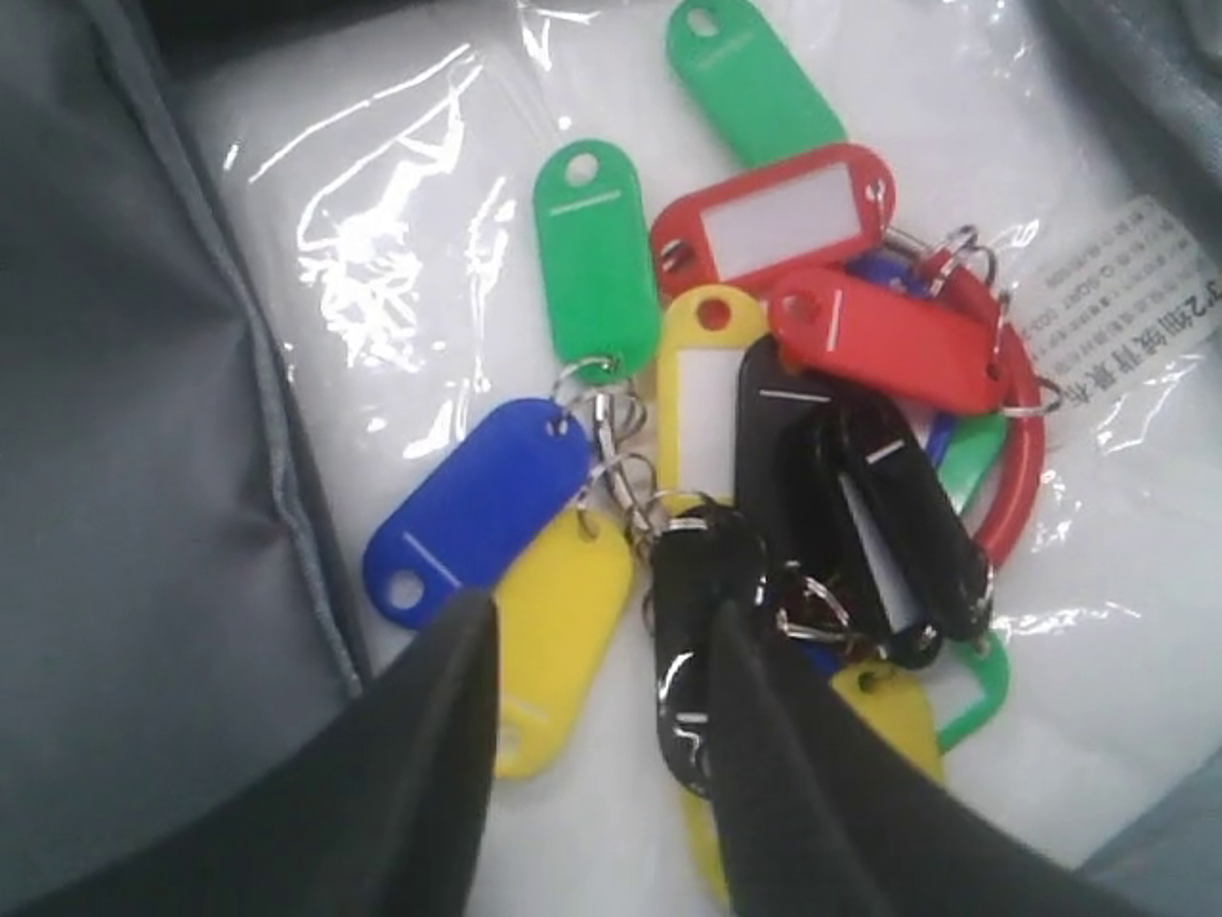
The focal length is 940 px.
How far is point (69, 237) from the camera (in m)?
0.14
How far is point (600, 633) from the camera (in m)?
0.16
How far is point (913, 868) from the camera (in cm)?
6.6
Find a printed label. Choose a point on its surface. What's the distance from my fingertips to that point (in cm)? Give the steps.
Where the fingertips would meet: pixel (604, 667), depth ≈ 12.0 cm
Printed label: pixel (1146, 287), depth ≈ 17.9 cm
Forward = object depth - fingertip depth = 17.9 - 12.0 = 5.9 cm
Right of the fingertips ≈ 10.2 cm
Down from the fingertips ≈ -5.6 cm
Distance = √(forward² + right² + down²) = √(5.9² + 10.2² + (-5.6)²) = 13.0 cm
